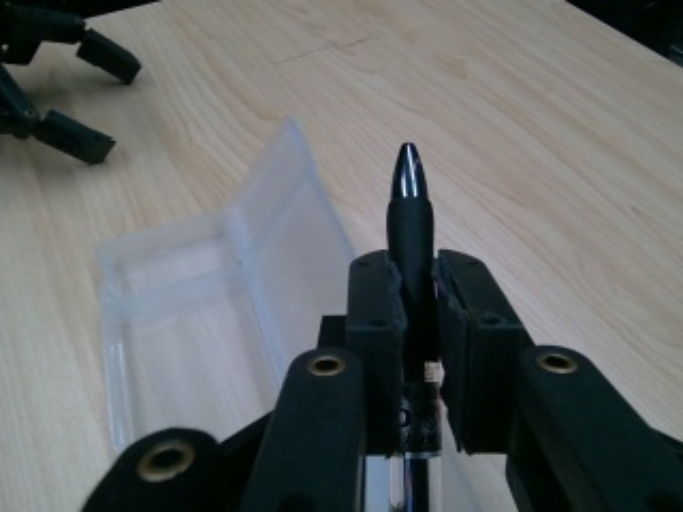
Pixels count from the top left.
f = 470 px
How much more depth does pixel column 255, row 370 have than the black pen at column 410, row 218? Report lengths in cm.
13.8 centimeters
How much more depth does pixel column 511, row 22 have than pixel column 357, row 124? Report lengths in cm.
8.8 centimeters
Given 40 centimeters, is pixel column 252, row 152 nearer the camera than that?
Yes
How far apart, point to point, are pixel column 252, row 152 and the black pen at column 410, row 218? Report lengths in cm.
25.2 centimeters
